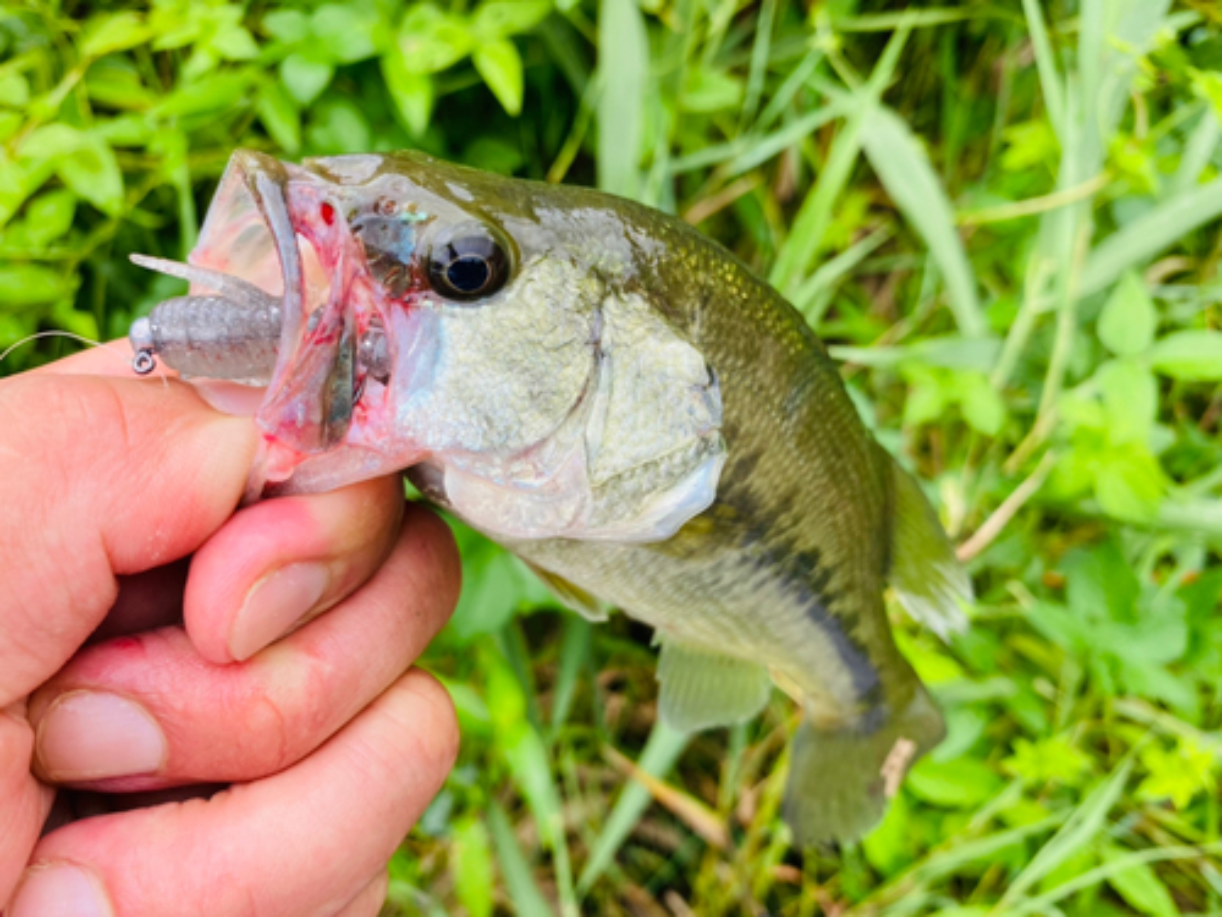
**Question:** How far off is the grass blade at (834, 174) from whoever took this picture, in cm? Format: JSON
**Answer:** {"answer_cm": 31.3}

